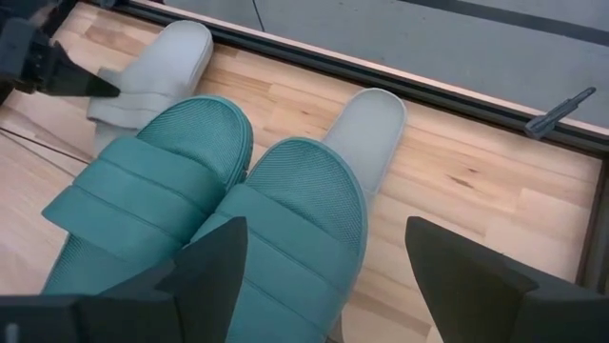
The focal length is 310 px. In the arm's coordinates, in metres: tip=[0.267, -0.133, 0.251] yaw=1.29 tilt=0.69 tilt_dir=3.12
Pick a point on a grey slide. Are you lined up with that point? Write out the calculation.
Grey slide: pixel (364, 133)
Where the gripper would land if lowered vertically: (349, 245)
Offset right in the picture ≈ 0.014 m
Offset up in the picture ≈ 0.145 m
Picture right, in the arm's axes = (cos(yaw), sin(yaw)) = (cos(1.29), sin(1.29)) = (0.277, 0.961)
Picture up, in the arm's axes = (-sin(yaw), cos(yaw)) = (-0.961, 0.277)
Move = offset right · picture right + offset up · picture up = 0.014 · (0.277, 0.961) + 0.145 · (-0.961, 0.277) = (-0.135, 0.054) m
New position = tip + move = (0.267, -0.133) + (-0.135, 0.054) = (0.132, -0.079) m
Distance to move = √((-0.135)² + 0.054²) = 0.145 m
Lined up (within 0.02 m)? 0.145 ≥ 0.02, so no
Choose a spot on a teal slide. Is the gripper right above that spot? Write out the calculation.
Teal slide: pixel (138, 201)
Where the gripper would land if lowered vertically: (349, 245)
Offset right in the picture ≈ -0.128 m
Offset up in the picture ≈ 0.026 m
Picture right, in the arm's axes = (cos(yaw), sin(yaw)) = (cos(1.29), sin(1.29)) = (0.277, 0.961)
Picture up, in the arm's axes = (-sin(yaw), cos(yaw)) = (-0.961, 0.277)
Move = offset right · picture right + offset up · picture up = -0.128 · (0.277, 0.961) + 0.026 · (-0.961, 0.277) = (-0.060, -0.116) m
New position = tip + move = (0.267, -0.133) + (-0.060, -0.116) = (0.207, -0.249) m
Distance to move = √((-0.060)² + (-0.116)²) = 0.131 m
Lined up (within 0.02 m)? 0.131 ≥ 0.02, so no
